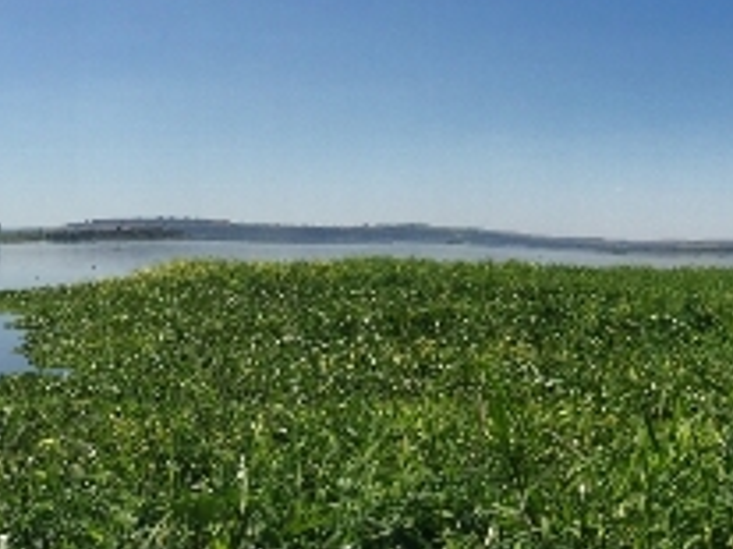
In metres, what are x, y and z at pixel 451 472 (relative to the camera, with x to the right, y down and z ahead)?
(0.36, 1.10, 7.90)

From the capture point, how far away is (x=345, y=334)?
2253 cm

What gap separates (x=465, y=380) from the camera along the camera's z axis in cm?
1729

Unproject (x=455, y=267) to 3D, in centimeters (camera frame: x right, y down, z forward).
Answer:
(176, -20, 3642)

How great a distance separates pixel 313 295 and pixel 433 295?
2.71 m

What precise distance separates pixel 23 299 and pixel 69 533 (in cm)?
2973

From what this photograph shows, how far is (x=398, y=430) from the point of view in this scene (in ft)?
33.5

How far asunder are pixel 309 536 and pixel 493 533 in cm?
84

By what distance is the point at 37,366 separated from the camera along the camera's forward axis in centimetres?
2134

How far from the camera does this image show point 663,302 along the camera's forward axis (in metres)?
26.9

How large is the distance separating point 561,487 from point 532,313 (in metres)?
17.0

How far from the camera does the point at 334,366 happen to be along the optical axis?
18075 millimetres

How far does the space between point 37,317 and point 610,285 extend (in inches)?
495

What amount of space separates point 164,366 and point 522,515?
1270 centimetres

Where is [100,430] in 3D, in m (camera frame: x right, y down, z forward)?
(-2.65, 1.52, 12.85)

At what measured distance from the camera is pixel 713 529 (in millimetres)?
6752

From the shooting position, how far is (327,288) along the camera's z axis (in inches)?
1195

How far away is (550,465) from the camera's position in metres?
9.05
